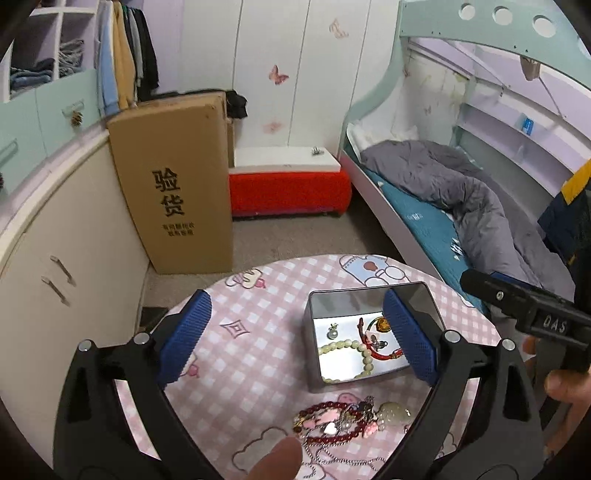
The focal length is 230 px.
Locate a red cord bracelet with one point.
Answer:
(377, 355)

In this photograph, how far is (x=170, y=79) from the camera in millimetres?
944

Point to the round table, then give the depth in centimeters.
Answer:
[236, 391], 18.4 centimeters

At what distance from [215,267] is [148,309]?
1.407 ft

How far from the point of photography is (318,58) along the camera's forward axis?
1127 mm

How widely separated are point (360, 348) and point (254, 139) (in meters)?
1.441

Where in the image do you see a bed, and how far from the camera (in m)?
(443, 207), 1.019 m

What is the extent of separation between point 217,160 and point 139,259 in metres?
0.631

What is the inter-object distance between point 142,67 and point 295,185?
3.623ft

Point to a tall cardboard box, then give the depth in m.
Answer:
[174,192], 0.789 m

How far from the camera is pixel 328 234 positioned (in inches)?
57.15

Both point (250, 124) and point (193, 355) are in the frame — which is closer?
point (193, 355)

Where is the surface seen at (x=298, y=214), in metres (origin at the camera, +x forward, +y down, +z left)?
(1.567, -0.095, -0.007)

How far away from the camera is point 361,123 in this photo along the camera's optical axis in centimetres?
144.9

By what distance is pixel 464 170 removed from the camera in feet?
3.827

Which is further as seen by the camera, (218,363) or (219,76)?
(219,76)

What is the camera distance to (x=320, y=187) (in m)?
1.356

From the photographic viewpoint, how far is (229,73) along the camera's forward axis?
1090 millimetres

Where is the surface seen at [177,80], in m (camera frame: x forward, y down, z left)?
(0.980, -0.853, 0.695)

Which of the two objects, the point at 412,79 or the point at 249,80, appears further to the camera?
the point at 412,79

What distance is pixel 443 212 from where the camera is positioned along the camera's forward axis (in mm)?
1023

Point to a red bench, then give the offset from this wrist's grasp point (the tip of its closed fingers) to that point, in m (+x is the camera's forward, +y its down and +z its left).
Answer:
(288,192), offset (1.201, -0.244, 0.050)

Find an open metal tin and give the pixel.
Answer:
(311, 355)
